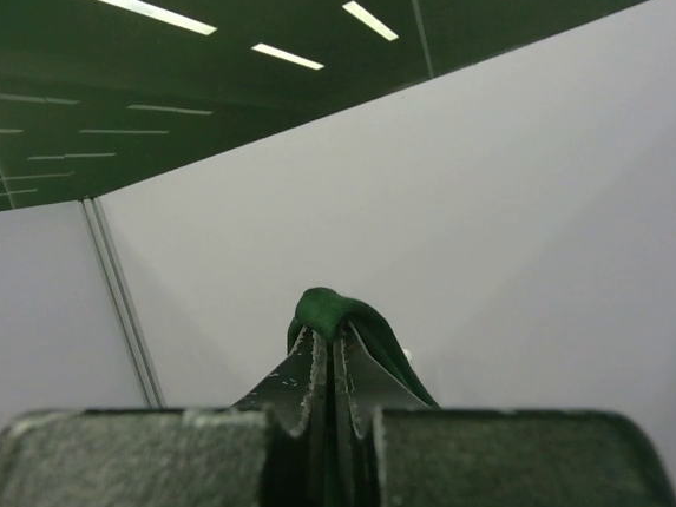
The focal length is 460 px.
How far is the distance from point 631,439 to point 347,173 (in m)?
0.702

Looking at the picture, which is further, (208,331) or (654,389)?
(208,331)

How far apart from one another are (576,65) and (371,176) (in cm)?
30.0

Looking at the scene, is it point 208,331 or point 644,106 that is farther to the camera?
point 208,331

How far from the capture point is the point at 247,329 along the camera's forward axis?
88.0 centimetres

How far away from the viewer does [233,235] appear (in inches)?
33.18

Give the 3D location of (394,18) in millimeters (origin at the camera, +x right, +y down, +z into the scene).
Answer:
(91, -378, 748)

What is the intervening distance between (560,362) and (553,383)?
0.116 ft

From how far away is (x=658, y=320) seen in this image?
594 millimetres

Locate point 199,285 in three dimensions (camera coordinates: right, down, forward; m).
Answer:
(-0.271, 0.064, 0.904)

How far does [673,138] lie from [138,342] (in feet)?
3.318

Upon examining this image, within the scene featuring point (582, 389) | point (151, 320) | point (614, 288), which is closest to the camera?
point (614, 288)

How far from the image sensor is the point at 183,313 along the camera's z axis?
940 millimetres

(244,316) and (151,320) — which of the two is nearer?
(244,316)

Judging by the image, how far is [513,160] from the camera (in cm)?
61.7

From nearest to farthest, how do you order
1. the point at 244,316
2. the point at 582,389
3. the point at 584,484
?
the point at 584,484, the point at 582,389, the point at 244,316

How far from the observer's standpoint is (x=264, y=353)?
87.5cm

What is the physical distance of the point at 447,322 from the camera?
0.709 metres

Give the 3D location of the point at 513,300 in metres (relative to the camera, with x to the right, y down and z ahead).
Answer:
(0.252, 0.067, 0.660)

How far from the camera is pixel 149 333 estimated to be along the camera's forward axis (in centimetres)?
99.9

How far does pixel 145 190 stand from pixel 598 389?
2.801 ft

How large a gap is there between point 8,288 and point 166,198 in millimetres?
323

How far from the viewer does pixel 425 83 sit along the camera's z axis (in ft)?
2.102
